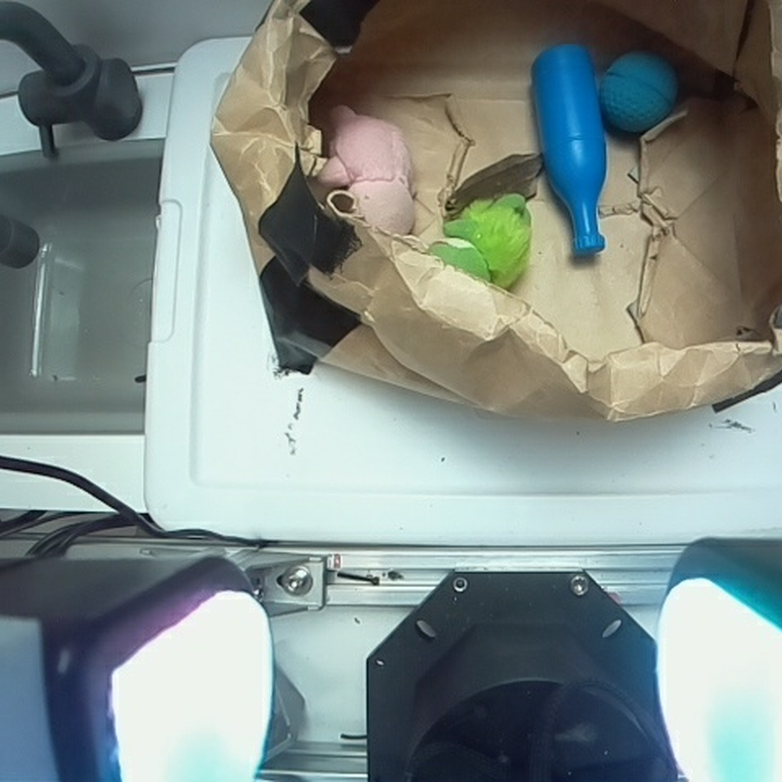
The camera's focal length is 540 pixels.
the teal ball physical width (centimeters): 4.0
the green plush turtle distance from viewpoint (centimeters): 25.8
